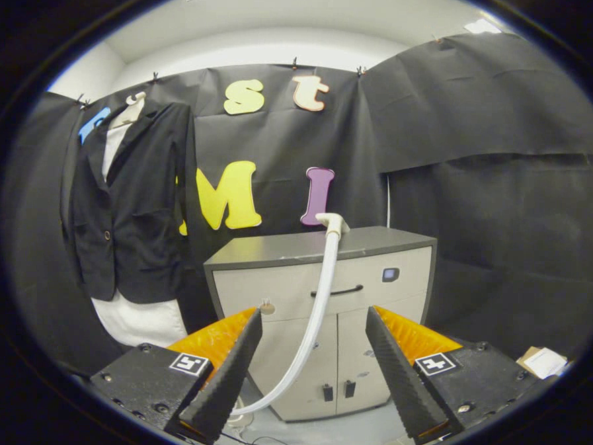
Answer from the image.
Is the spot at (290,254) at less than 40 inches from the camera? Yes.
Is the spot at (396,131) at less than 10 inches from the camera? No.
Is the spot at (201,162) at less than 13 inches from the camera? No.
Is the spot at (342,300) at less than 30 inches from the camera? Yes.
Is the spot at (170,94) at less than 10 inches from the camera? No.
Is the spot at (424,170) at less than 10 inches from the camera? No.
